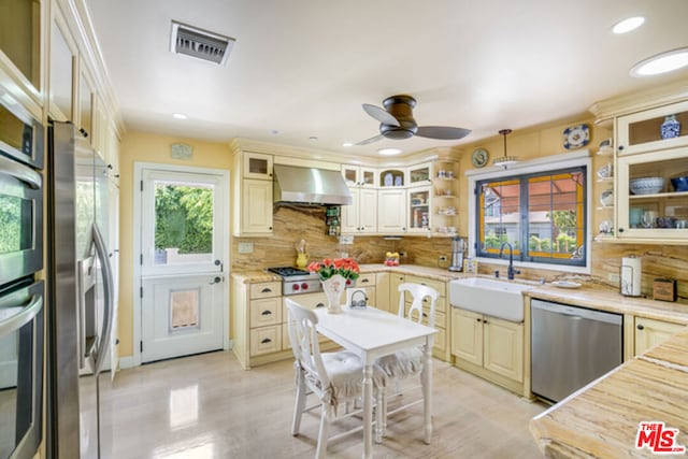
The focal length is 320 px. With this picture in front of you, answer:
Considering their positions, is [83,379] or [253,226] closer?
[83,379]

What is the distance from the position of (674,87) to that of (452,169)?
2165mm

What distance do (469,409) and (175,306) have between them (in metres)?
3.21

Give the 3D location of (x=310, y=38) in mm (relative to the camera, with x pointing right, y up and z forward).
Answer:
(-183, 1034, 1750)

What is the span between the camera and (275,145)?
12.8ft

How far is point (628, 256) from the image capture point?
2.76 metres

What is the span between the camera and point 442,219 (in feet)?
13.7

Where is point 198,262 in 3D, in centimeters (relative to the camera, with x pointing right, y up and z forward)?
(-173, -40, 384)

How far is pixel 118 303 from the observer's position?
343 cm

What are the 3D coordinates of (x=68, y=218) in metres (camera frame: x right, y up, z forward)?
(-0.98, 0.04, 1.15)

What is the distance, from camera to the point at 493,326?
10.2ft

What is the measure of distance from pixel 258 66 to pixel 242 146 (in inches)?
70.4

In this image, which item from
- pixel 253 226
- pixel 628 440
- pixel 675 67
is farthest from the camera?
pixel 253 226

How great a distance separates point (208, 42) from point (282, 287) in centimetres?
250

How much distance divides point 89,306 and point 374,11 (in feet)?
6.01

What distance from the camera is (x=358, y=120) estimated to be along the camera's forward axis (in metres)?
3.06

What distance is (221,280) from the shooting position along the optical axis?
12.9 feet

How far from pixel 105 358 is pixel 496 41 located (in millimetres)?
2540

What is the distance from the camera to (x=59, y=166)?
3.70 feet

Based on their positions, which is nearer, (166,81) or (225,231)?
(166,81)

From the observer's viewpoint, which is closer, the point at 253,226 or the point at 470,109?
the point at 470,109

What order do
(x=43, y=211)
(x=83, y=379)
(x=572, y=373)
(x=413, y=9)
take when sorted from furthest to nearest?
1. (x=572, y=373)
2. (x=413, y=9)
3. (x=83, y=379)
4. (x=43, y=211)

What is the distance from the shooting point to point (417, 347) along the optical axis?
243 centimetres
